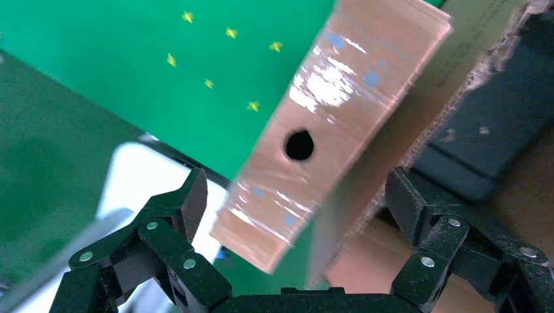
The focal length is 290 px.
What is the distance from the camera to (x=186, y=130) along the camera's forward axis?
17.34 inches

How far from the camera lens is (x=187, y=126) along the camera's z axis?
1.437 feet

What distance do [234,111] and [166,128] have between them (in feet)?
0.389

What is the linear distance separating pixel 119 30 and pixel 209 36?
132mm

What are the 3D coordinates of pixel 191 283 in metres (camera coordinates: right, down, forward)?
(-0.023, 0.033, 0.075)

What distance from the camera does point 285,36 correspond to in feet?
1.174

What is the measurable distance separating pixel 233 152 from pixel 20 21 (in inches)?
14.26

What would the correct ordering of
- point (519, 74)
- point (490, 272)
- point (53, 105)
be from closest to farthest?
point (490, 272) < point (519, 74) < point (53, 105)

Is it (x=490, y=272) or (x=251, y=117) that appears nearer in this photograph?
(x=490, y=272)

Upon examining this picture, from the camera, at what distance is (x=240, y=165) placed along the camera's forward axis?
44.9 centimetres

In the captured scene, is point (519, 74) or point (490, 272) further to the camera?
point (519, 74)

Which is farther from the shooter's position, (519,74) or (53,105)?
(53,105)

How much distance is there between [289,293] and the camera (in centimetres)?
7.0

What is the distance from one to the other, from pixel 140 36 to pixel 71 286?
0.400 m

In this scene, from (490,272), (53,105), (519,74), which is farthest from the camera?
(53,105)

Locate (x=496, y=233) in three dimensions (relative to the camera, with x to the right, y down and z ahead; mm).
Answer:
(74, 25, 96)

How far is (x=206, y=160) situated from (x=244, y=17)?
219 millimetres

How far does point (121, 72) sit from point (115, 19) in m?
0.072

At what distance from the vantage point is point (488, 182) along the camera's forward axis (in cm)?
41.1

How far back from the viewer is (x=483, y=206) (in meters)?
0.422

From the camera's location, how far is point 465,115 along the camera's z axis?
39.2cm

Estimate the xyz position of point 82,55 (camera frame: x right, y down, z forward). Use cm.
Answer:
(-29.1, -15.6, 41.8)

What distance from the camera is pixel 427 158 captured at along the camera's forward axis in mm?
412
